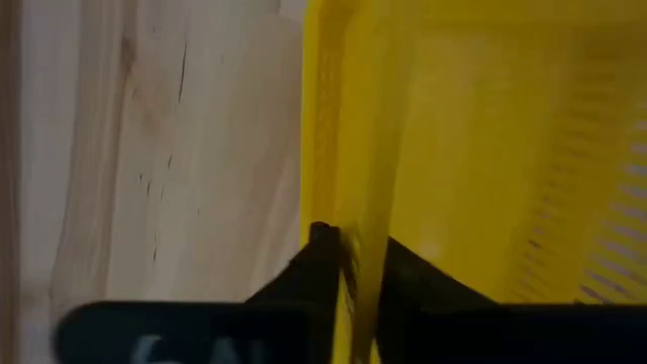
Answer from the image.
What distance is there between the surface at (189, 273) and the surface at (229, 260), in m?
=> Around 0.027 m.
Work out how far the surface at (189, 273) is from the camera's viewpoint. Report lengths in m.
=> Around 0.195 m.
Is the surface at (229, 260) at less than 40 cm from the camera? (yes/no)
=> Yes.
